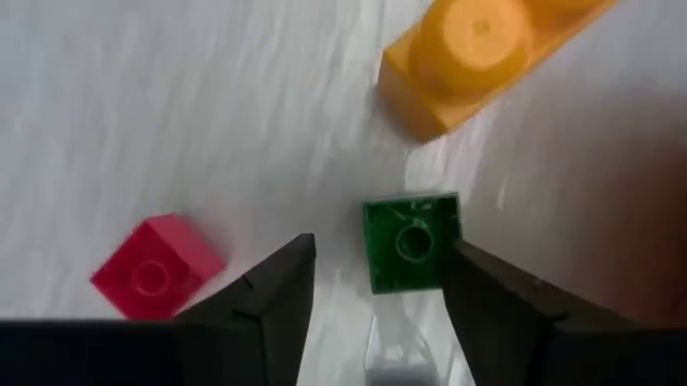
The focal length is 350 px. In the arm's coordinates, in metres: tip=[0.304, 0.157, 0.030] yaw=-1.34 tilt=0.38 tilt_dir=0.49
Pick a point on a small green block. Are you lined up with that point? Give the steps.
Small green block: pixel (412, 243)
Spot straight below the gripper: (379, 247)
Gap right in the picture: about 0.012 m
Gap up in the picture: about 0.001 m
Picture right, in the arm's axes = (cos(yaw), sin(yaw)) = (cos(-1.34), sin(-1.34)) = (0.229, -0.973)
Picture up, in the arm's axes = (-sin(yaw), cos(yaw)) = (0.973, 0.229)
Move = gap right * picture right + gap up * picture up = 0.012 * (0.229, -0.973) + 0.001 * (0.973, 0.229) = (0.004, -0.011) m
New position = tip + move = (0.304, 0.157) + (0.004, -0.011) = (0.308, 0.146) m
Length of the move = sqrt(0.004^2 + (-0.011)^2) = 0.012 m
Lined up (within 0.02 m)? 0.012 < 0.02, so yes
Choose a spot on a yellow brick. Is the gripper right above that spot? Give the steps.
Yellow brick: pixel (483, 59)
Spot straight below the gripper: (379, 247)
Gap right in the picture: about 0.025 m
Gap up in the picture: about 0.051 m
Picture right, in the arm's axes = (cos(yaw), sin(yaw)) = (cos(-1.34), sin(-1.34)) = (0.229, -0.973)
Picture up, in the arm's axes = (-sin(yaw), cos(yaw)) = (0.973, 0.229)
Move = gap right * picture right + gap up * picture up = 0.025 * (0.229, -0.973) + 0.051 * (0.973, 0.229) = (0.055, -0.013) m
New position = tip + move = (0.304, 0.157) + (0.055, -0.013) = (0.359, 0.144) m
Length of the move = sqrt(0.055^2 + (-0.013)^2) = 0.057 m
Lined up (within 0.02 m)? 0.057 >= 0.02, so no
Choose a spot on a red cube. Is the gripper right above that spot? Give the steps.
Red cube: pixel (159, 267)
Spot straight below the gripper: (379, 247)
Gap right in the picture: about -0.078 m
Gap up in the picture: about -0.007 m
Picture right, in the arm's axes = (cos(yaw), sin(yaw)) = (cos(-1.34), sin(-1.34)) = (0.229, -0.973)
Picture up, in the arm's axes = (-sin(yaw), cos(yaw)) = (0.973, 0.229)
Move = gap right * picture right + gap up * picture up = -0.078 * (0.229, -0.973) + (-0.007) * (0.973, 0.229) = (-0.025, 0.074) m
New position = tip + move = (0.304, 0.157) + (-0.025, 0.074) = (0.279, 0.231) m
Length of the move = sqrt((-0.025)^2 + 0.074^2) = 0.078 m
Lined up (within 0.02 m)? 0.078 >= 0.02, so no
